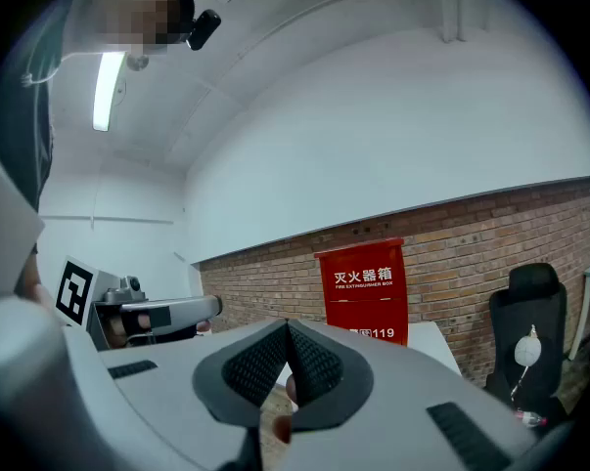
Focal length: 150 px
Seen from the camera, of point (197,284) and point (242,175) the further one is point (197,284).
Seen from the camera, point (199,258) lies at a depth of 1.93 m.
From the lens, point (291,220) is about 1.08 m away.
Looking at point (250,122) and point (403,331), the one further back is point (250,122).
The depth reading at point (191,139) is 1.75 m.
